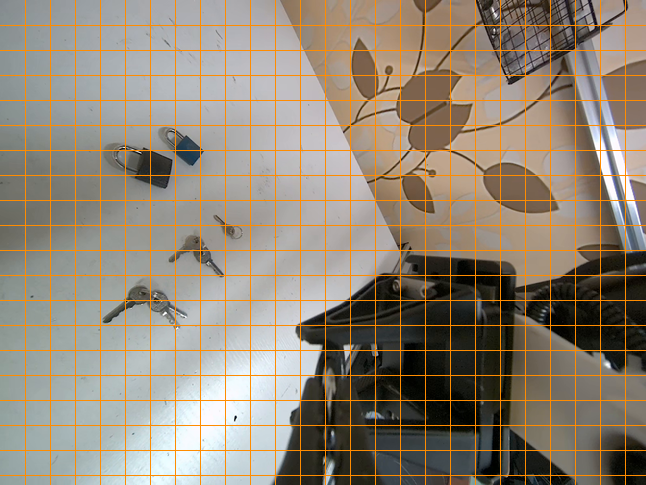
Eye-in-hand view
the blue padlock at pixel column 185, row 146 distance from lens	0.321 m
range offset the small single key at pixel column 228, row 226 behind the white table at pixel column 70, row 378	0.130 m
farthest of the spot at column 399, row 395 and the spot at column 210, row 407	the spot at column 210, row 407
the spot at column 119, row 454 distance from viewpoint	0.223 m
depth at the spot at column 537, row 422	0.111 m
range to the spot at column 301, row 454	0.063 m
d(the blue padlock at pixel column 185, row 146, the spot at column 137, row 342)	0.202 m
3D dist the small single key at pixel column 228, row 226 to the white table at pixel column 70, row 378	0.190 m
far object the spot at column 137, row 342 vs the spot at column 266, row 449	the spot at column 266, row 449
